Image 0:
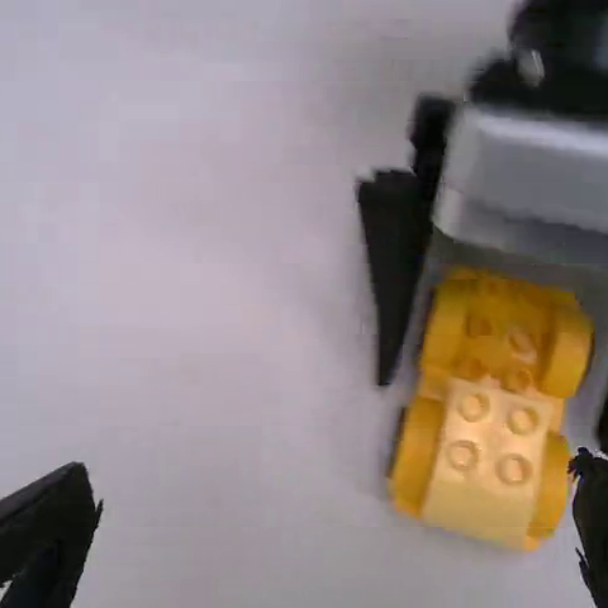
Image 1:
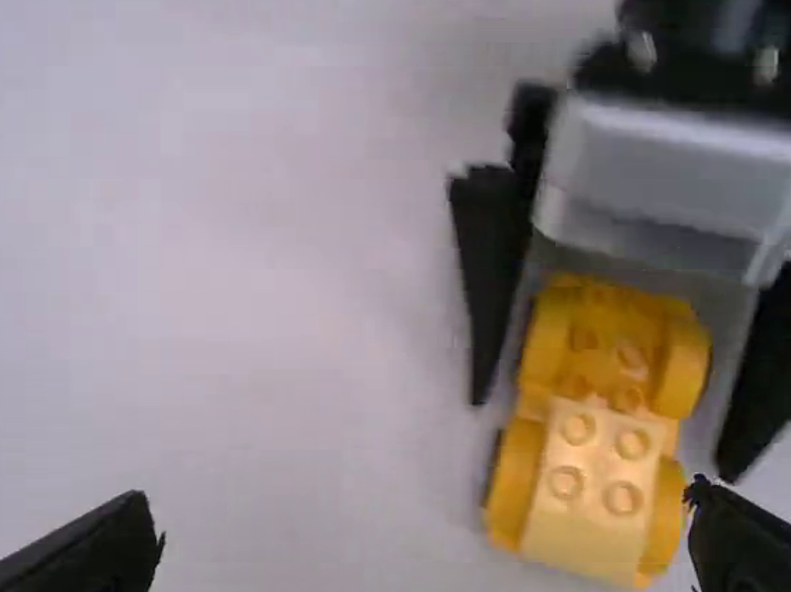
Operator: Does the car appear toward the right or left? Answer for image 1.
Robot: Right
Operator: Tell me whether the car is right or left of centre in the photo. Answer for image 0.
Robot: Right
